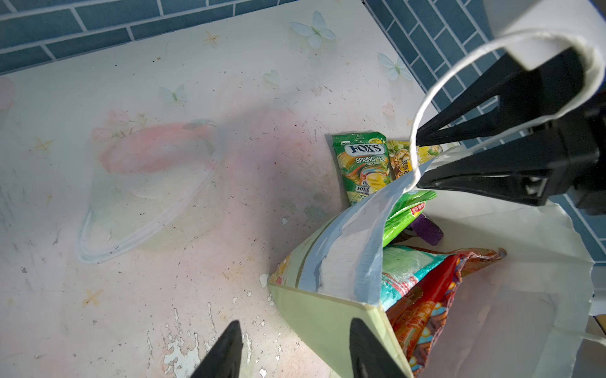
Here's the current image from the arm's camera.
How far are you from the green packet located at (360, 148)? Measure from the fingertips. It measures 39.5 cm.
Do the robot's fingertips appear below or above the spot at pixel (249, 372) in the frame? In the frame, the robot's fingertips are above the spot at pixel (249, 372).
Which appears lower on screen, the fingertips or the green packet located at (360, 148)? The fingertips are lower in the frame.
